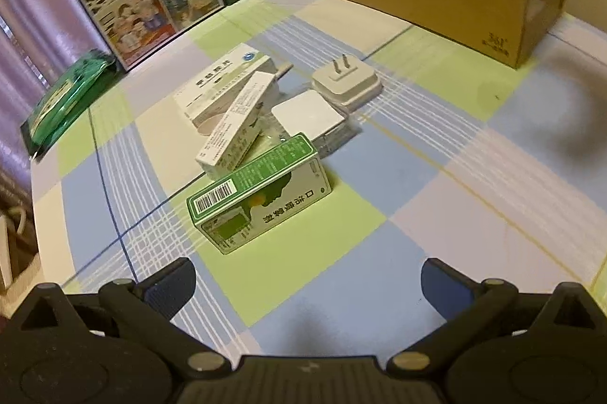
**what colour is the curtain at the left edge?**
Light purple

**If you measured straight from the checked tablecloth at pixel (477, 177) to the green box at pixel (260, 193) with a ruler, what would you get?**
189 mm

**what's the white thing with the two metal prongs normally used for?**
Plugging into a power socket

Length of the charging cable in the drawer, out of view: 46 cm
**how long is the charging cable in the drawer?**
The charging cable in the drawer is 46 cm long.

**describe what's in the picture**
A black gripper is over a table with a checked tablecloth, facing a few small cartons, a white plug adapter, a green packet and part of a cardboard box.

